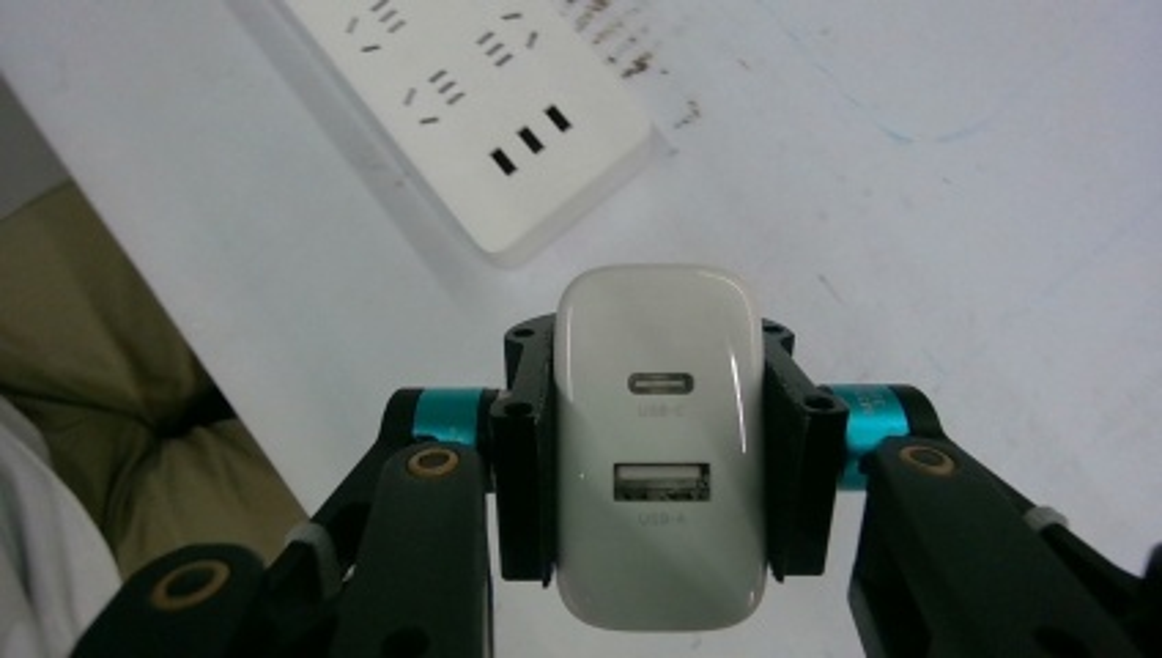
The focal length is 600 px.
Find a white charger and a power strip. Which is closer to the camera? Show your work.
White charger: pixel (659, 322), depth: about 9.0 cm
Power strip: pixel (519, 130), depth: about 23.8 cm
Comparison: 9.0 < 23.8
Closer to the camera: white charger
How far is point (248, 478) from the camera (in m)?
0.387
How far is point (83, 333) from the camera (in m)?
0.420
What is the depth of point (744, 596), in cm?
8.8
